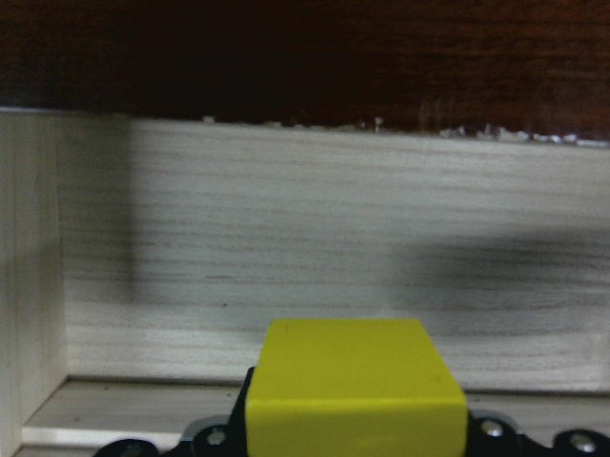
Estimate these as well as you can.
> What distance separates the block at (355, 380) from the camera?
10.8 cm.
> Distance of the drawer floor at (334, 239) from camera < 10 cm?
No.
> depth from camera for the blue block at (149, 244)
No blue block in this image.
> Range to the spot at pixel (36, 13)?
10.4 cm.
